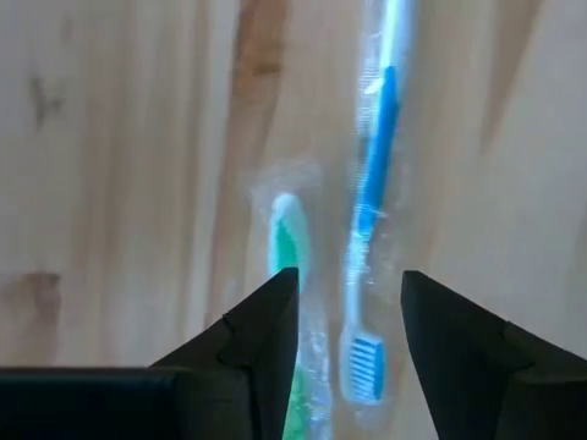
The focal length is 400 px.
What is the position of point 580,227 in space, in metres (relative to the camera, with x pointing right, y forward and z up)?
(0.151, 0.200, -0.004)

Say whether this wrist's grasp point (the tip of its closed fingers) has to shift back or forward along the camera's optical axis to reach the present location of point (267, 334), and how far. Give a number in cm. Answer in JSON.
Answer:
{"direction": "back", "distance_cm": 4.0}

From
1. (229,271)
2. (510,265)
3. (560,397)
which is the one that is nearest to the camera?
(560,397)

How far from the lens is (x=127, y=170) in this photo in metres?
0.12

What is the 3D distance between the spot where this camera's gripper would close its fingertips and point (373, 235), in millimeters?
53

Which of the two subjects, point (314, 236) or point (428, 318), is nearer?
point (428, 318)

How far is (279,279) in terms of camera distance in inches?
3.83

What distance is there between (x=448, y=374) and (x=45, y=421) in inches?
2.54

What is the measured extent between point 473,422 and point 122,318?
0.11 metres

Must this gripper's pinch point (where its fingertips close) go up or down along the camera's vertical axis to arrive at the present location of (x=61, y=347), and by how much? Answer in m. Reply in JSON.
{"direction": "down", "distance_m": 0.020}

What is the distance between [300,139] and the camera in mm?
139

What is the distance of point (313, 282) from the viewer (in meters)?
0.15

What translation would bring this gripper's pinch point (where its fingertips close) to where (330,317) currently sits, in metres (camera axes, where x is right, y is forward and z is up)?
(0.000, 0.050, -0.019)

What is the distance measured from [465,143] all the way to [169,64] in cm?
11.8

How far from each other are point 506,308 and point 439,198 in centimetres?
7.7

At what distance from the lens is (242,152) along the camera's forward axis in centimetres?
13.3

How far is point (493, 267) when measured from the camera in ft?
0.60

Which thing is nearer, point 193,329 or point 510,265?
point 193,329

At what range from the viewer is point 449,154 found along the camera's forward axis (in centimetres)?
16.1

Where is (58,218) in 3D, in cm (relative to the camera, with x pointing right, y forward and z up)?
(-6.9, 11.9, 0.1)

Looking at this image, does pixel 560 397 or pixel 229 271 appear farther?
pixel 229 271

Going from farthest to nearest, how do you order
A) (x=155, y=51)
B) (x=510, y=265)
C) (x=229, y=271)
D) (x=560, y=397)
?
(x=510, y=265), (x=229, y=271), (x=155, y=51), (x=560, y=397)

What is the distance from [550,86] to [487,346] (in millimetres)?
161

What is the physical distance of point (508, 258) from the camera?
18.7 centimetres

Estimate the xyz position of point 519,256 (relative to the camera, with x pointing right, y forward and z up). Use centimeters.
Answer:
(11.1, 18.9, -1.8)

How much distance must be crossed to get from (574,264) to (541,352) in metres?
0.18

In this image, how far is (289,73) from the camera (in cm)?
13.2
